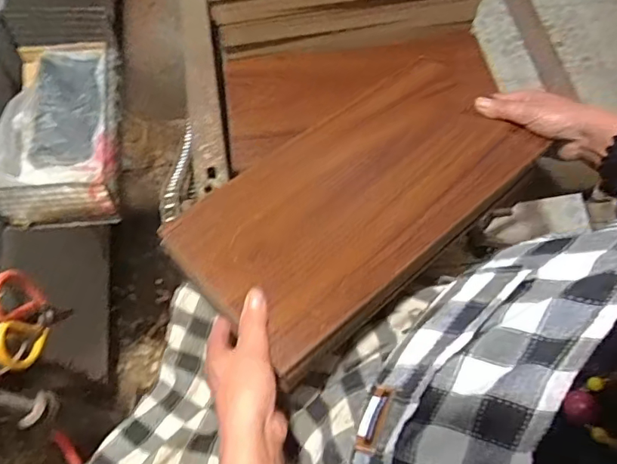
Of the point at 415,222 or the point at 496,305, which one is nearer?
the point at 496,305

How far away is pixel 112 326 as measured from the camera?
1.289 m

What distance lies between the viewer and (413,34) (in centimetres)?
79.7

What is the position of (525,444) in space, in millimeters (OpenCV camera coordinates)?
(99, 97, 227)

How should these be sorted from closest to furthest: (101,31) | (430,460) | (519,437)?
(519,437) < (430,460) < (101,31)

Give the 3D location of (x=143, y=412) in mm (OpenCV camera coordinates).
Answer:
(-182, 199, 550)

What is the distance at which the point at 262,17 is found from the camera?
0.708 metres

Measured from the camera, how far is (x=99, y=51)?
665mm

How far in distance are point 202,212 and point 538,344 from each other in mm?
325

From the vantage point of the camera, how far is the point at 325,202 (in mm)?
508

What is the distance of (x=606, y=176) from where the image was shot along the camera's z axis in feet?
1.738

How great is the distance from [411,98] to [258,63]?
0.861 ft

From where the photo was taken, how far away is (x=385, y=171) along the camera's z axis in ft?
1.760

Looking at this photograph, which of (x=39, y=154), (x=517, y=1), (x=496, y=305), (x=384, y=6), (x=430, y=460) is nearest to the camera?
(x=430, y=460)

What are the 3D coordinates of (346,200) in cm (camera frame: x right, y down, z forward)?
(3.9, -3.2, 51.0)

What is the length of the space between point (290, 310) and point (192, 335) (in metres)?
0.169

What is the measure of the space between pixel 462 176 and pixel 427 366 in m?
0.269

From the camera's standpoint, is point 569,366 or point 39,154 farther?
point 39,154

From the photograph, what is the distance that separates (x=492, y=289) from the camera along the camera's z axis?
32.9cm

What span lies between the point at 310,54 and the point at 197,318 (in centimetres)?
43.5

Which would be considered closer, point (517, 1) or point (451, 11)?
point (451, 11)

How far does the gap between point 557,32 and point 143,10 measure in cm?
155.0

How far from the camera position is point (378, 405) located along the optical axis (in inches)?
12.89
